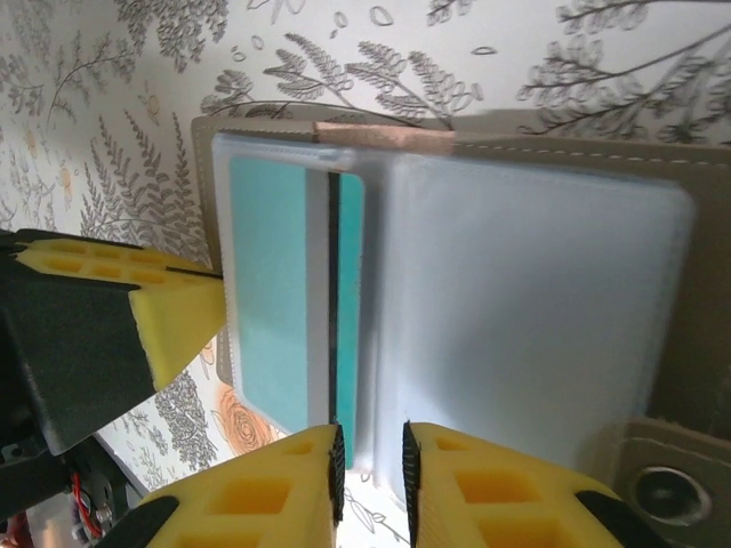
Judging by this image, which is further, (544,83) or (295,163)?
(295,163)

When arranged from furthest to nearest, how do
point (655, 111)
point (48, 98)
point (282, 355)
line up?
point (48, 98) → point (282, 355) → point (655, 111)

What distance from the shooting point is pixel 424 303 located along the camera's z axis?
10.3 centimetres

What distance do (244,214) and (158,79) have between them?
0.273ft

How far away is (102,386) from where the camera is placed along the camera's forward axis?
0.13 m

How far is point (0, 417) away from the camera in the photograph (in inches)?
5.14

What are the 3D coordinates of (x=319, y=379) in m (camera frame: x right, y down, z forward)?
(-0.015, 0.031, 0.130)

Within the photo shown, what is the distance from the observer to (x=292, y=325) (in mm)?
133

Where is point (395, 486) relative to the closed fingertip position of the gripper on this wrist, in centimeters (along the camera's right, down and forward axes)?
(0.6, 2.5, 3.3)

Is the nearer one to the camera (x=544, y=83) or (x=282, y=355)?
(x=544, y=83)

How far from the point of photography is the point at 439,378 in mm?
104

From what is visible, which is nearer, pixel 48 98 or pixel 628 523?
pixel 628 523

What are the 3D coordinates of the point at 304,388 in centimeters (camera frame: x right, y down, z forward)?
(-2.0, 3.5, 13.6)

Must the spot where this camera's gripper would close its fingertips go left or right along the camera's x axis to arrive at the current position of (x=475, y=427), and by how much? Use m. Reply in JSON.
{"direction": "right", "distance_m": 0.023}

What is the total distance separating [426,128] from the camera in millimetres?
105

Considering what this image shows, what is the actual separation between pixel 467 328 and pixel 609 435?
0.107 ft

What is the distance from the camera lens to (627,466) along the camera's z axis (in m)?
0.08

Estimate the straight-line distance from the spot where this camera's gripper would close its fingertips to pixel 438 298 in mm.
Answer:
34

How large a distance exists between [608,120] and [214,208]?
0.445ft

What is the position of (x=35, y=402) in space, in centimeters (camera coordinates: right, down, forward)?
(-9.5, 3.7, 12.5)

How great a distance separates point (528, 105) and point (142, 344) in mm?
124

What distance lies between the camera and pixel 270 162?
0.12 meters

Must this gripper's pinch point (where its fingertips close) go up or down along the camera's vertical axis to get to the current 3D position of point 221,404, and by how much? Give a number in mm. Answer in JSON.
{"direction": "down", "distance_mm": 23}

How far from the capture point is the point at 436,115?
0.10 meters

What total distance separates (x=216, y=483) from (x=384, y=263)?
2.37 inches

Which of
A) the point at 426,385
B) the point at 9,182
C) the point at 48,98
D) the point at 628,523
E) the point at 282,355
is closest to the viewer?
the point at 628,523

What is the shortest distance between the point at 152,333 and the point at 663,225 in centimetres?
13.3
